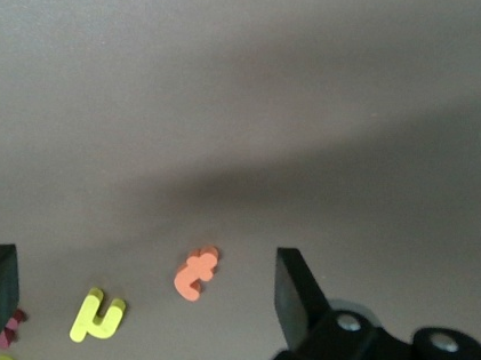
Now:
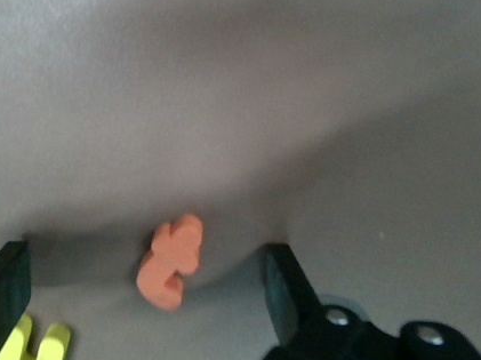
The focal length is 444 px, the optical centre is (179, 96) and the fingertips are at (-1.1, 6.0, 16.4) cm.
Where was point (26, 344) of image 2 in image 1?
[98, 308]
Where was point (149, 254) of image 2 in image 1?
[183, 265]
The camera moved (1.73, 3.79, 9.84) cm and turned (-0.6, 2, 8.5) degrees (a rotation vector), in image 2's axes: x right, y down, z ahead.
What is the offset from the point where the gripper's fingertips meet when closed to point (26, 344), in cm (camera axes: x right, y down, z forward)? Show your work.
Same point in image 1: (98, 308)
Lens distortion: small
Without the rotation = (98, 308) rotated by (0.6, -2, -8.5) degrees = (114, 314)
Disparity in x = 114 - 26 = 88 px
Pixels from centre = 114 - 179 = -65 px
Depth = (focal length * move right - pixels from centre * move ahead) / disparity = (444 * 1.73 - (-65) * 9.84) / 88 = (768.12 - (-639.6)) / 88 = 1407.72 / 88 = 16.0 cm
Right of the camera = (x - centre x) * depth / focal length = (26 - 179) * 16.0 / 444 = -5.5 cm
Down from the camera = (y - centre y) * depth / focal length = (344 - 96) * 16.0 / 444 = 8.9 cm
Offset = (right, down, depth) - fingertips = (-5.5, 8.9, 16.0) - (-1.1, 6.0, 16.4) = (-4.4, 2.9, -0.4) cm
Between the fingers? no
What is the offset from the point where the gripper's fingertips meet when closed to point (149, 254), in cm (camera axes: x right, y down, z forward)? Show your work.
Same point in image 1: (183, 265)
Lens distortion: small
Without the rotation = (183, 265) rotated by (0.6, -2, -8.5) degrees = (192, 258)
Disparity in x = 192 - 149 = 43 px
Pixels from centre = 192 - 179 = 13 px
Depth = (focal length * move right - pixels from centre * move ahead) / disparity = (444 * 1.73 - 13 * 9.84) / 43 = (768.12 - 127.92) / 43 = 640.2 / 43 = 14.9 cm
Right of the camera = (x - centre x) * depth / focal length = (149 - 179) * 14.9 / 444 = -1.0 cm
Down from the camera = (y - centre y) * depth / focal length = (254 - 96) * 14.9 / 444 = 5.3 cm
Offset = (right, down, depth) - fingertips = (-1.0, 5.3, 14.9) - (-1.1, 6.0, 16.4) = (0.1, -0.7, -1.5) cm
Between the fingers? yes
